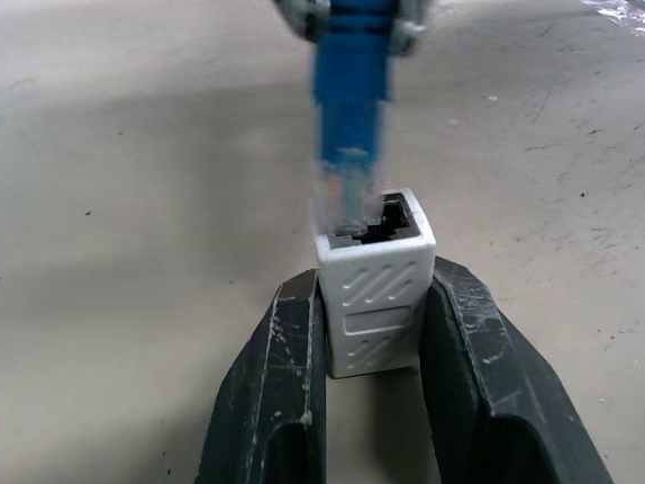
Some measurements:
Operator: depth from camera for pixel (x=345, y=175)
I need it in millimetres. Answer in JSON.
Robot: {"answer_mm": 73}
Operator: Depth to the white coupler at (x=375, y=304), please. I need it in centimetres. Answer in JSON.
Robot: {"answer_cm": 8.1}
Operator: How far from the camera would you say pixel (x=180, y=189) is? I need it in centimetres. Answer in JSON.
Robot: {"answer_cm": 13.5}
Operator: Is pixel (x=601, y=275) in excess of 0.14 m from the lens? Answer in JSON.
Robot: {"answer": false}
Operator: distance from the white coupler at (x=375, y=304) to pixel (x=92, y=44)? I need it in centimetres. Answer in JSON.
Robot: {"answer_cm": 21.5}
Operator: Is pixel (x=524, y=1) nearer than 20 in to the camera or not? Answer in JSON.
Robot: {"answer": true}
